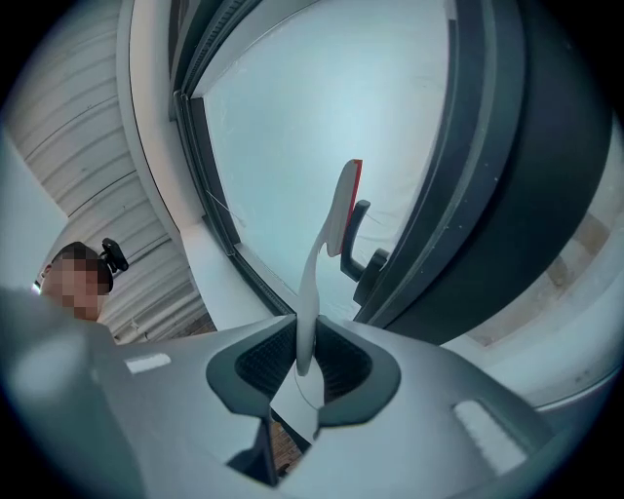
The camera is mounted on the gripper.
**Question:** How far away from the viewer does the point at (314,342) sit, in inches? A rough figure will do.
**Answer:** 4 in.

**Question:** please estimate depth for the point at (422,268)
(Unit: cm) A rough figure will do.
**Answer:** 10 cm.

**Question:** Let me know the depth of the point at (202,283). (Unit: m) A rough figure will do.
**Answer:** 0.69 m.

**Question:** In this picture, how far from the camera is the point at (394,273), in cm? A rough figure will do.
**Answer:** 12 cm.

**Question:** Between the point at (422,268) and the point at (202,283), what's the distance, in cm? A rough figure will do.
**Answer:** 94 cm.

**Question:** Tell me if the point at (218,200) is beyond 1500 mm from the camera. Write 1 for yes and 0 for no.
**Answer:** 0

